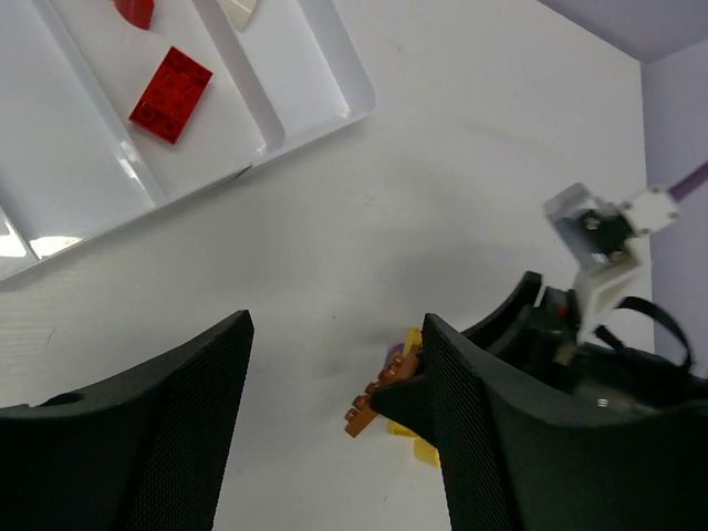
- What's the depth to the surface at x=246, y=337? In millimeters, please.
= 144
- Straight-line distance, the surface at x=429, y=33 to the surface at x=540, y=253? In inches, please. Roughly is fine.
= 11
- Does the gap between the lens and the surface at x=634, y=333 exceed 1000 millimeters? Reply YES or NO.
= NO.
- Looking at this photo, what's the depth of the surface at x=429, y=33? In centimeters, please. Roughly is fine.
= 46
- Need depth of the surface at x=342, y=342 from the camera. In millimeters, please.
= 382
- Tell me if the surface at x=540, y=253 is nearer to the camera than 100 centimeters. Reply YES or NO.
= YES.
